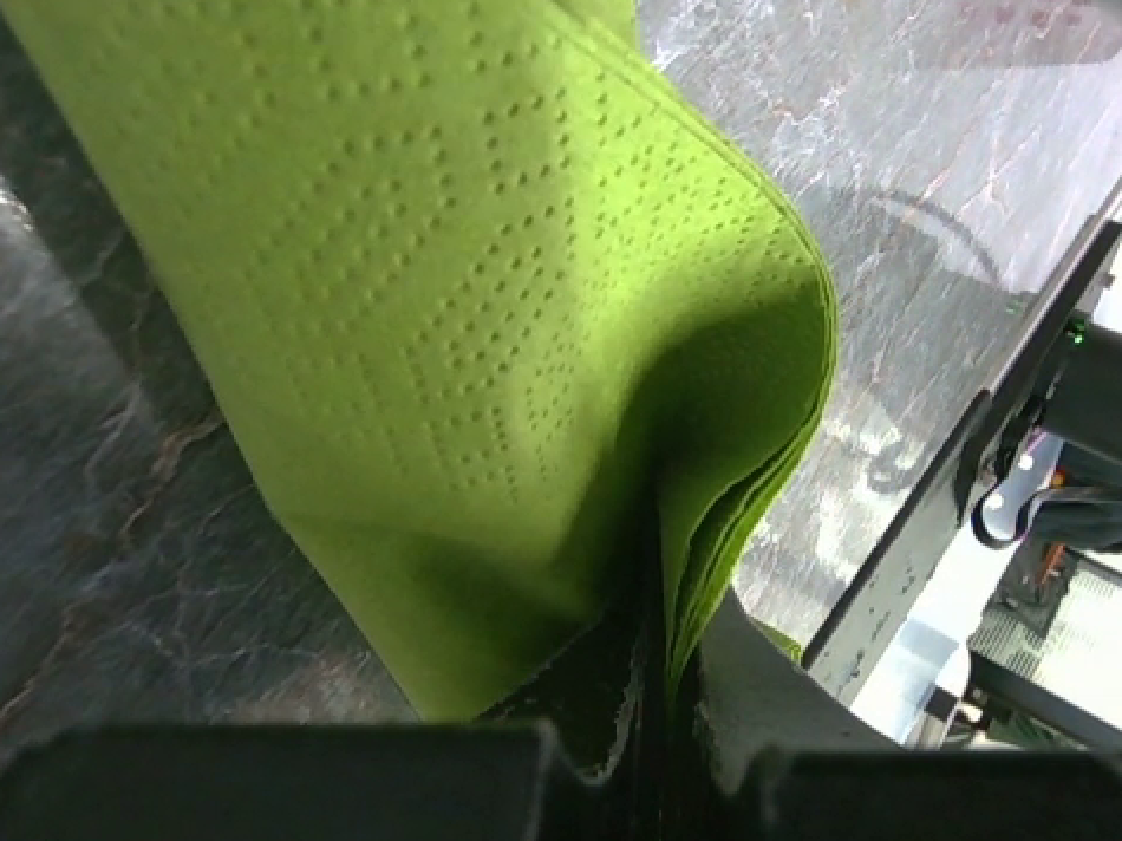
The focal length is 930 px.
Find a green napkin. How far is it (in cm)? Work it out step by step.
Location: (509, 322)
Endpoints: (189, 335), (658, 76)
Span in pixels = sqrt((658 - 189)^2 + (335 - 76)^2) = 536 px
True span ≈ 4.2 cm
Depth = focal length * true span / span in pixels = 930 * 4.2 / 536 = 7.3 cm
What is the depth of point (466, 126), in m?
0.067
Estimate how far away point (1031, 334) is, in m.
0.459
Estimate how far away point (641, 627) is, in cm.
10.5
